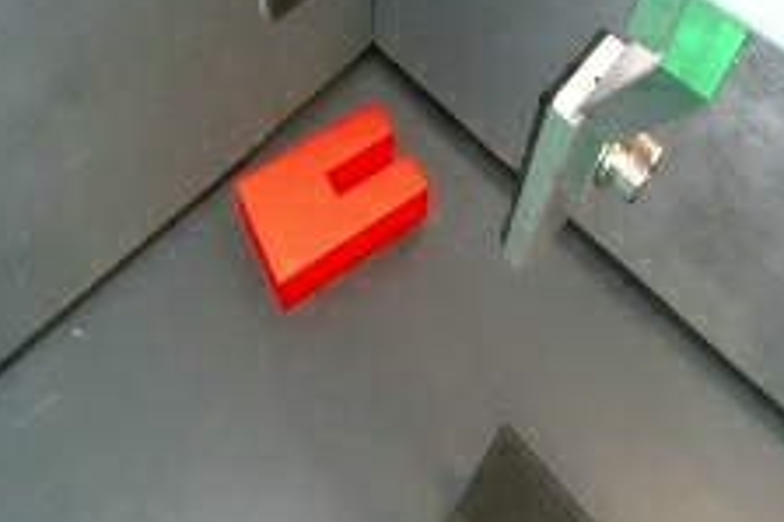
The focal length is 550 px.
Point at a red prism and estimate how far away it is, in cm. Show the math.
Pixel: (334, 197)
Opposite edges: (256, 247), (403, 159)
Apparent size = √((403 − 256)² + (247 − 159)²) = 171 px
Actual size ≈ 9.7 cm
Depth = focal length × actual size ÷ apparent size = 550 × 9.7 ÷ 171 = 31.2 cm
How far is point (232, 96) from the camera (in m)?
0.35
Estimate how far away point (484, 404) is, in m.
0.29
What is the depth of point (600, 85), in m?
0.10
